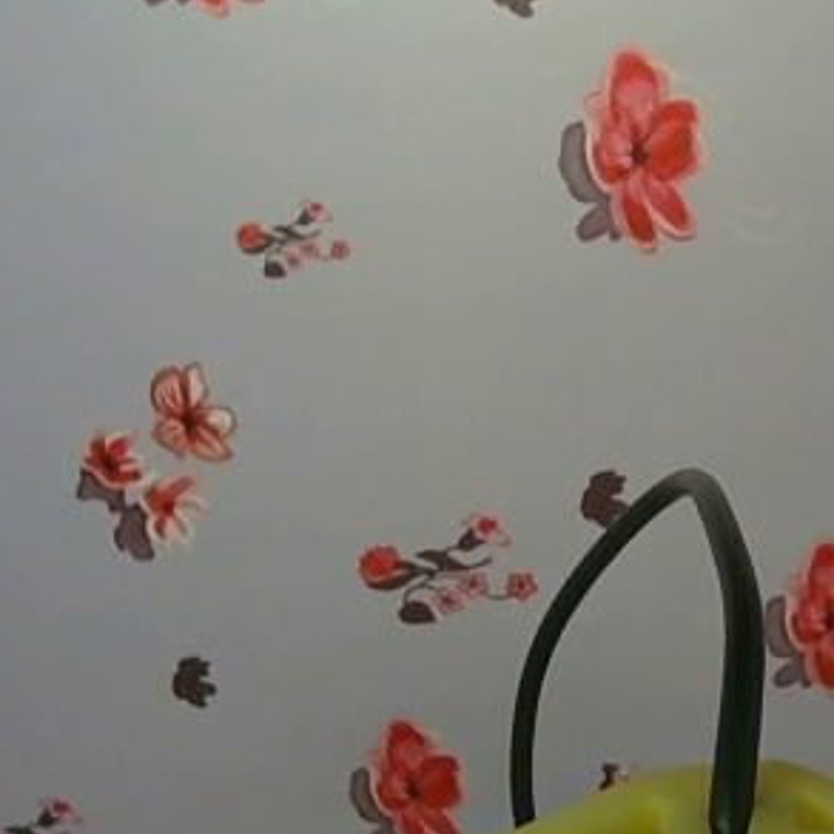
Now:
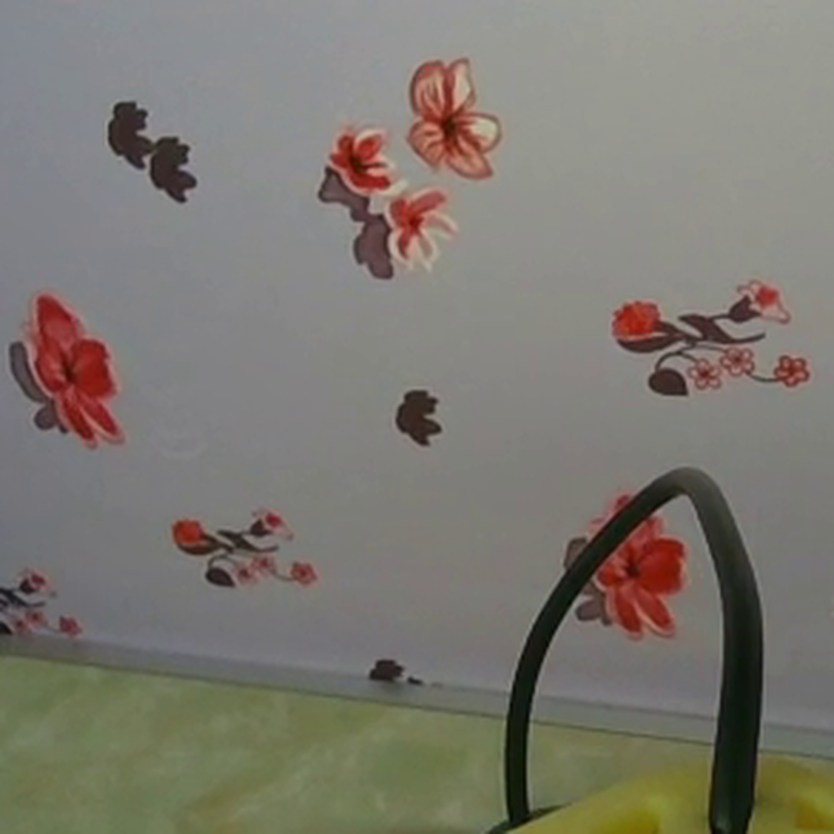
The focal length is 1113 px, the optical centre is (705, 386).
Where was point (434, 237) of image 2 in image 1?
[187, 516]
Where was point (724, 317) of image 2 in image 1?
[454, 548]
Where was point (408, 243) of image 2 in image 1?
[164, 525]
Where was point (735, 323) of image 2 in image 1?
[465, 552]
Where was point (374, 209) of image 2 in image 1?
[129, 500]
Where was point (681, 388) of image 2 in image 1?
[428, 616]
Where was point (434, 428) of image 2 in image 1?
[209, 689]
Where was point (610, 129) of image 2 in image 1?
[329, 405]
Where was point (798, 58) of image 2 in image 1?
[476, 328]
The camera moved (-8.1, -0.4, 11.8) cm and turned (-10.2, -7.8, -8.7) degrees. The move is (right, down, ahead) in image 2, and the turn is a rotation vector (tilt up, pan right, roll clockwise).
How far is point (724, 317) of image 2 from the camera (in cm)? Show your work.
In image 1: (454, 548)
Lens distortion: small
Corrected for the turn = (454, 548) rotated by (10.2, 7.8, 8.7) degrees = (604, 321)
Parallax in x = 604 - 724 = -120 px
Pixels from centre = 604 - 705 = -101 px
Depth = (focal length * move right - pixels from centre * move ahead) / parallax = (1113 * (-8.1) - (-101) * 11.8) / (-120) = (-9015.3 - (-1191.8)) / (-120) = -7823.5 / (-120) = 65.2 cm
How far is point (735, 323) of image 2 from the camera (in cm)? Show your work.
In image 1: (465, 552)
Lens distortion: small
Corrected for the turn = (465, 552) rotated by (10.2, 7.8, 8.7) degrees = (614, 326)
Parallax in x = 614 - 735 = -121 px
Pixels from centre = 614 - 705 = -91 px
Depth = (focal length * move right - pixels from centre * move ahead) / parallax = (1113 * (-8.1) - (-91) * 11.8) / (-121) = (-9015.3 - (-1073.8)) / (-121) = -7941.5 / (-121) = 65.6 cm
